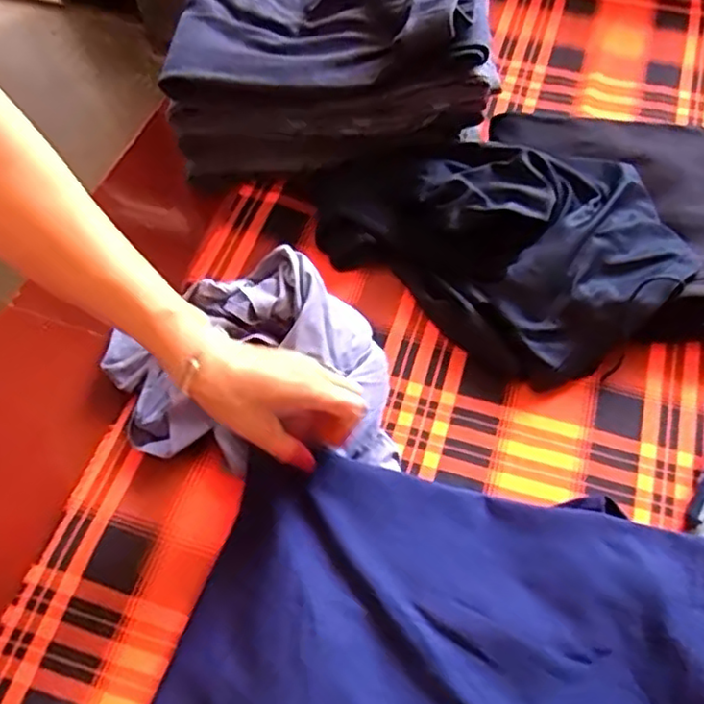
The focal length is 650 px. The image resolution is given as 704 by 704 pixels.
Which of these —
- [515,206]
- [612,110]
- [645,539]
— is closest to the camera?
[645,539]

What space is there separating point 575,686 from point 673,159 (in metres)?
0.503

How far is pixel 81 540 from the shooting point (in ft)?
1.749

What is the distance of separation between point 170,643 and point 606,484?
369 mm

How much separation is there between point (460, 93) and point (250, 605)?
18.59 inches

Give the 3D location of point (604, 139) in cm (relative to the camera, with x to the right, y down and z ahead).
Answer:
(26.6, -22.4, 67.3)

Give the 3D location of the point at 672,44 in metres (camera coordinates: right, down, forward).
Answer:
(0.413, -0.396, 0.817)

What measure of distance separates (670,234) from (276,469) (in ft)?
1.403

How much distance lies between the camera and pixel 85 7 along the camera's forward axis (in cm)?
180.4

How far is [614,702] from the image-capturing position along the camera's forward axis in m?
0.439

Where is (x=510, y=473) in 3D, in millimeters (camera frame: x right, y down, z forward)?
(136, 105, 556)

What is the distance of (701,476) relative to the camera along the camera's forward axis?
530 millimetres

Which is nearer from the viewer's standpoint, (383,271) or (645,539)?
(645,539)

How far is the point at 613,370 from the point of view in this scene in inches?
23.04

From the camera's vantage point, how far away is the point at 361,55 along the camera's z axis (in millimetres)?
605

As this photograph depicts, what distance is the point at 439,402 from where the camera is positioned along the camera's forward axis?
1.920 feet

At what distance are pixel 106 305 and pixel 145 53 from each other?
1650 millimetres

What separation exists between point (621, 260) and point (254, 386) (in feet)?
1.189

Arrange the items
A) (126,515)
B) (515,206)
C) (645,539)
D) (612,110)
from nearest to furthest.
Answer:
(645,539)
(126,515)
(515,206)
(612,110)

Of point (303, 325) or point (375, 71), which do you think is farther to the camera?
point (375, 71)

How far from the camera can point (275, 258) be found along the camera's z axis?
1.892 feet

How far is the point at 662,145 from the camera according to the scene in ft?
2.170
